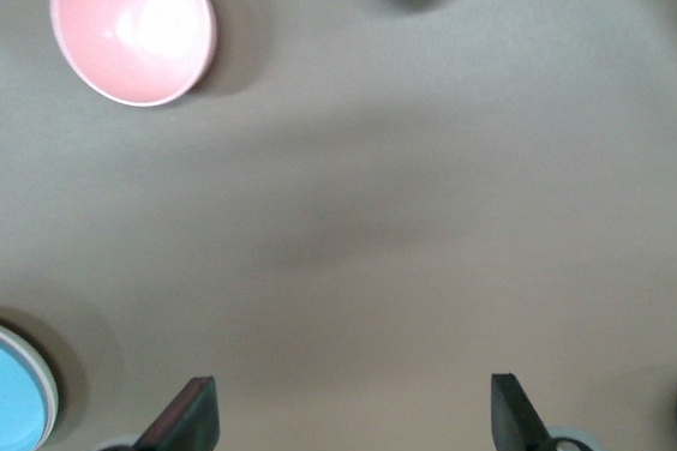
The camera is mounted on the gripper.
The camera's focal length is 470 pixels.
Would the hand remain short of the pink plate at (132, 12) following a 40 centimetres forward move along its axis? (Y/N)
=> N
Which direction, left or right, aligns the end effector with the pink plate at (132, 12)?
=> Confirmed: left.
